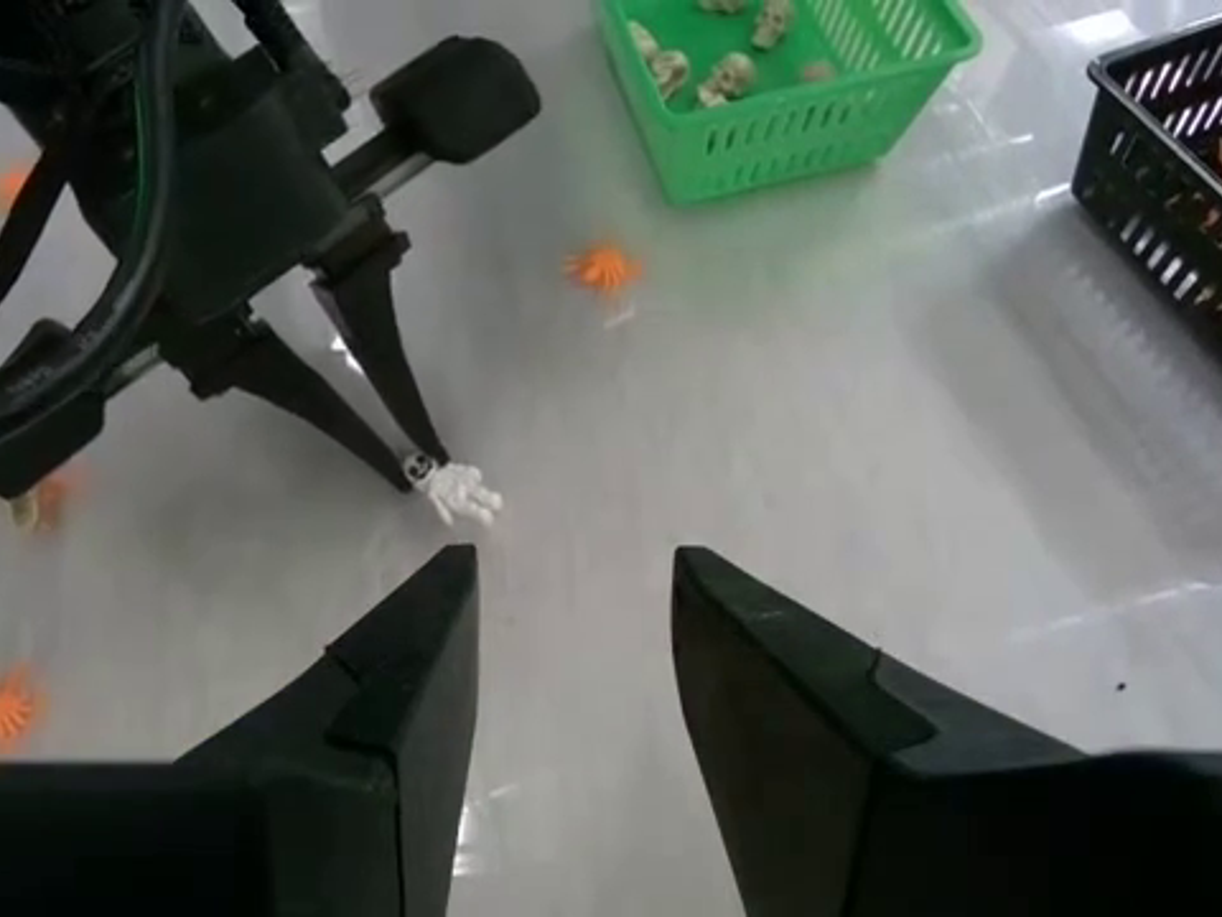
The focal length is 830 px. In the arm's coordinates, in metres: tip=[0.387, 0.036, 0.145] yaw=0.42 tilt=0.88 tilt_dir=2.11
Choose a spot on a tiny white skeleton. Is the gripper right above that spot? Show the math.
Tiny white skeleton: pixel (449, 482)
Where the gripper would land: (628, 773)
Offset right in the image ≈ -0.052 m
Offset up in the image ≈ 0.091 m
Image right, in the arm's axes = (cos(yaw), sin(yaw)) = (cos(0.42), sin(0.42)) = (0.913, 0.408)
Image up, in the arm's axes = (-sin(yaw), cos(yaw)) = (-0.408, 0.913)
Move = offset right * image right + offset up * image up = -0.052 * (0.913, 0.408) + 0.091 * (-0.408, 0.913) = (-0.085, 0.062) m
Target = tip + move = (0.387, 0.036) + (-0.085, 0.062) = (0.302, 0.098) m
Distance to move = sqrt((-0.085)^2 + 0.062^2) = 0.105 m
Lined up (within 0.02 m)? 0.105 >= 0.02, so no
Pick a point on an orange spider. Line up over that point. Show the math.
Orange spider: pixel (6, 711)
Where the gripper would land: (628, 773)
Offset right in the image ≈ -0.196 m
Offset up in the image ≈ 0.021 m
Image right, in the arm's axes = (cos(yaw), sin(yaw)) = (cos(0.42), sin(0.42)) = (0.913, 0.408)
Image up, in the arm's axes = (-sin(yaw), cos(yaw)) = (-0.408, 0.913)
Move = offset right * image right + offset up * image up = -0.196 * (0.913, 0.408) + 0.021 * (-0.408, 0.913) = (-0.188, -0.061) m
Target = tip + move = (0.387, 0.036) + (-0.188, -0.061) = (0.199, -0.025) m
Distance to move = sqrt((-0.188)^2 + (-0.061)^2) = 0.198 m
Lined up before the move (within 0.02 m)? 0.198 >= 0.02, so no
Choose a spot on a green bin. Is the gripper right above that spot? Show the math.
Green bin: pixel (805, 128)
Where the gripper would land: (628, 773)
Offset right in the image ≈ 0.077 m
Offset up in the image ≈ 0.205 m
Image right, in the arm's axes = (cos(yaw), sin(yaw)) = (cos(0.42), sin(0.42)) = (0.913, 0.408)
Image up, in the arm's axes = (-sin(yaw), cos(yaw)) = (-0.408, 0.913)
Move = offset right * image right + offset up * image up = 0.077 * (0.913, 0.408) + 0.205 * (-0.408, 0.913) = (-0.013, 0.219) m
Target = tip + move = (0.387, 0.036) + (-0.013, 0.219) = (0.374, 0.255) m
Distance to move = sqrt((-0.013)^2 + 0.219^2) = 0.219 m
Lined up (within 0.02 m)? 0.219 >= 0.02, so no
